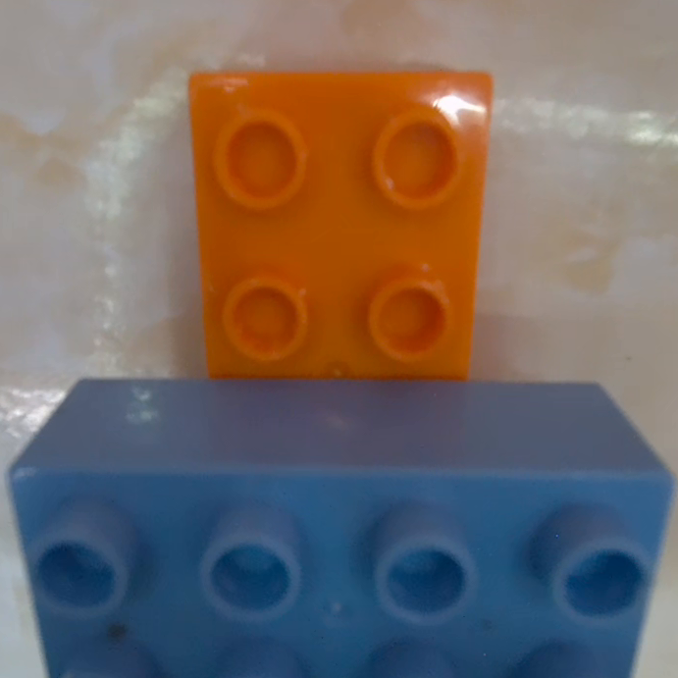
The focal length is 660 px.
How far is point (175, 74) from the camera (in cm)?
7.9
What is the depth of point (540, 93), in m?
0.079
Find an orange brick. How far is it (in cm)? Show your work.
Position in the image: (333, 265)
Edge pixels: (198, 225), (479, 225)
Size in pixels = 479 - 198 = 281 px
Real size: about 3.1 cm
Depth = focal length * real size / size in pixels = 660 * 3.1 / 281 = 7.3 cm
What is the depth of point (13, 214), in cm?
8.5
